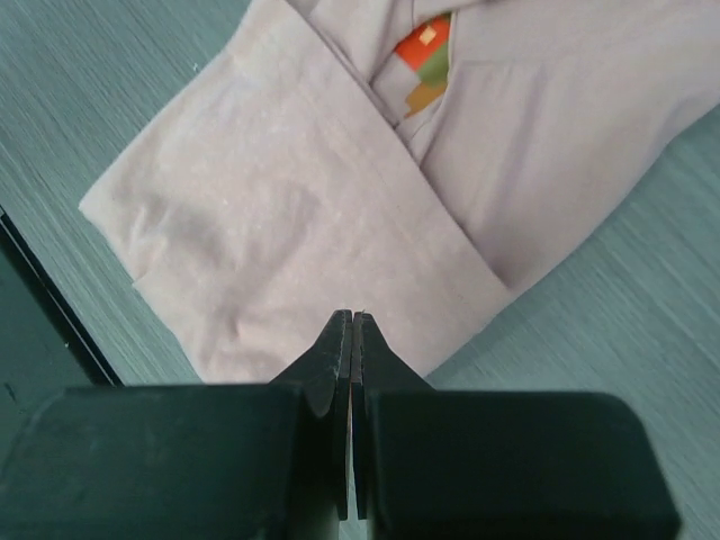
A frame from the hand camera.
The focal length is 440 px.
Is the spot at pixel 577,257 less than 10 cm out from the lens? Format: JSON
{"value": false}
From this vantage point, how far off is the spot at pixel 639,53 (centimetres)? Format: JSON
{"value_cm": 19.9}
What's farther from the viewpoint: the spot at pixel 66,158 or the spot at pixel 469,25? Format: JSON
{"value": "spot at pixel 66,158"}
